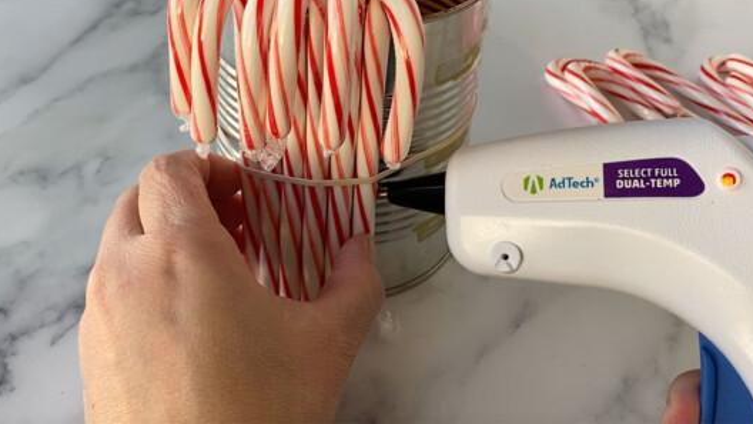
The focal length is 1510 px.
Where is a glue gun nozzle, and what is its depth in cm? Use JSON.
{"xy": [418, 193], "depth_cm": 53.8}
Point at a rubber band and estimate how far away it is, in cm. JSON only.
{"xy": [367, 180], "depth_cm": 53.6}
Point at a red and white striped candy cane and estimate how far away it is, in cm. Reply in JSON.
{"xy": [293, 112], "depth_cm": 51.3}
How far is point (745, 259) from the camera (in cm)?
49.7
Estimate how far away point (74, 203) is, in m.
0.634
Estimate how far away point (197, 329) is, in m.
0.486
